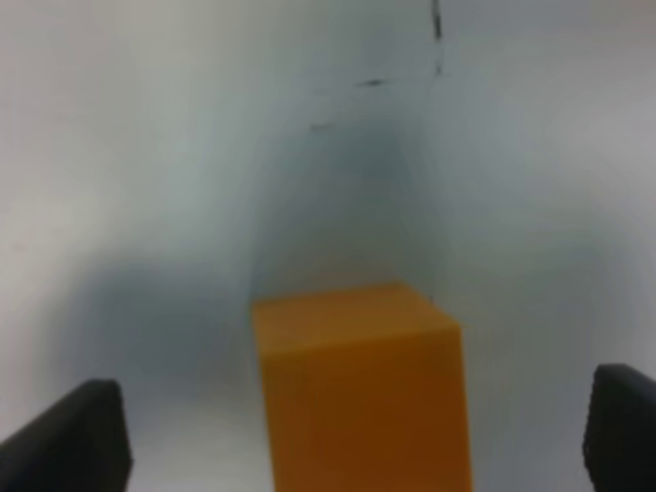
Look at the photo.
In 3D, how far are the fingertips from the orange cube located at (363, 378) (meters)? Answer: Around 0.009 meters.
